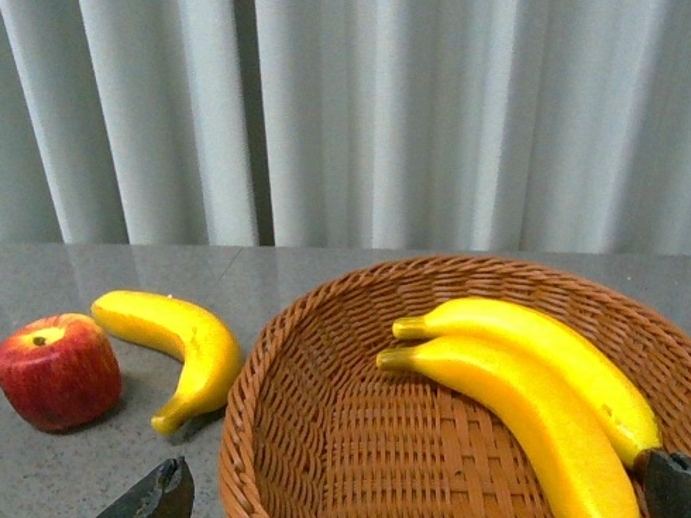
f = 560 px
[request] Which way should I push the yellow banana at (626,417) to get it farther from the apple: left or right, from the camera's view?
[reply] right
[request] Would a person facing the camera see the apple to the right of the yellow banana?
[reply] yes
